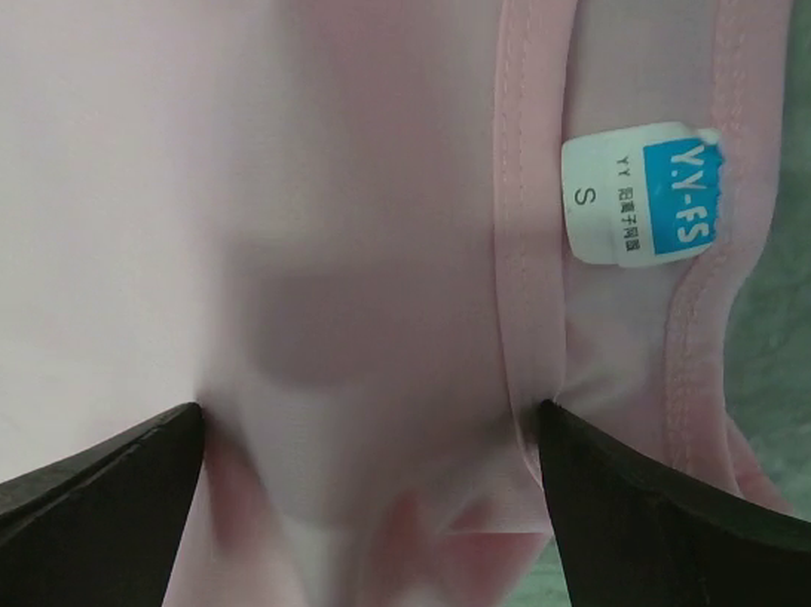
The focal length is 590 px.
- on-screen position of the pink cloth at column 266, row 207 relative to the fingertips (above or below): above
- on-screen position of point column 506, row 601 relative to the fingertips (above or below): below
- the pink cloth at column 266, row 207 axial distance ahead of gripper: 0.9 inches
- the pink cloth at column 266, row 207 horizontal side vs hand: left
